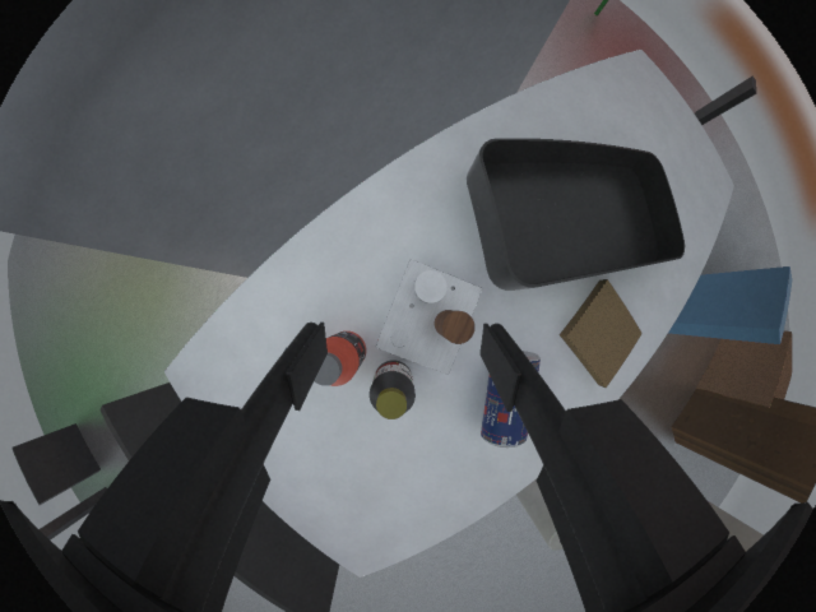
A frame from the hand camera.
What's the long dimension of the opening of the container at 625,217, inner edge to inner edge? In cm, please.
37.3 centimeters
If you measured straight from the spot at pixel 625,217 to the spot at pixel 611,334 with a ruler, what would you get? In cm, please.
21.6 centimeters
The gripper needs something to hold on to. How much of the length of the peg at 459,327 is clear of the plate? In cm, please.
6.7 centimeters
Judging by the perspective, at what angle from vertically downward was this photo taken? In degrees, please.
2 degrees
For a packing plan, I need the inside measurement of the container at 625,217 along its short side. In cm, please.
18.8 centimeters
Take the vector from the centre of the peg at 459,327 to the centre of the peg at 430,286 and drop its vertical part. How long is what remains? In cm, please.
5.1 centimeters
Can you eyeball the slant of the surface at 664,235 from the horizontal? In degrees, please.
90 degrees
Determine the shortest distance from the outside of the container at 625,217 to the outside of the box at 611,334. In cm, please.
1.0 centimeters
